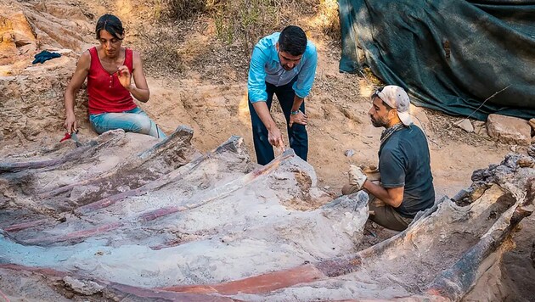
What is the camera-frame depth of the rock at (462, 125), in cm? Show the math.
Edge pixels: (455, 121), (474, 131)
True size across the view ≈ 23.1 cm
Size in pixels = √((474 − 455)² + (131 − 121)²) = 21 px
Focal length ≈ 510 px
Distance = focal length × true size / size in pixels = 510 × 23.1 / 21 = 561.0 cm
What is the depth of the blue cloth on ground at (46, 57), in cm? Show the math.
Edge pixels: (32, 64), (60, 53)
True size across the view ≈ 22.6 cm
Size in pixels = √((60 − 32)² + (64 − 53)²) = 30 px
Distance = focal length × true size / size in pixels = 510 × 22.6 / 30 = 384.2 cm
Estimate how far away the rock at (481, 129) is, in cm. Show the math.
Edge pixels: (481, 121), (481, 136)
True size across the view ≈ 16.6 cm
Size in pixels = 136 − 121 = 15 px
Distance = focal length × true size / size in pixels = 510 × 16.6 / 15 = 564.4 cm
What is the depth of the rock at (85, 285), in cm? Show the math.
Edge pixels: (61, 279), (104, 288)
True size across the view ≈ 13.7 cm
Size in pixels = √((104 − 61)² + (288 − 279)²) = 44 px
Distance = focal length × true size / size in pixels = 510 × 13.7 / 44 = 158.8 cm
